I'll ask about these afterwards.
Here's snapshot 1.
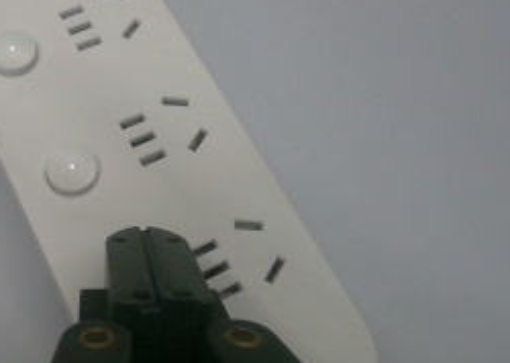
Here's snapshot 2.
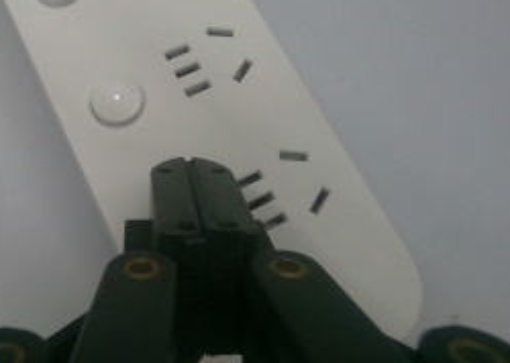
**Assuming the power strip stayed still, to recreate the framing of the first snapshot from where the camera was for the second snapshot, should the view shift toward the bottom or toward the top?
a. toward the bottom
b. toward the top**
b

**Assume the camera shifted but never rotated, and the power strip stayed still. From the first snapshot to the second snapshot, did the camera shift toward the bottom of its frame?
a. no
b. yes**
b

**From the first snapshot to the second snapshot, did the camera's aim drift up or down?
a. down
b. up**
a

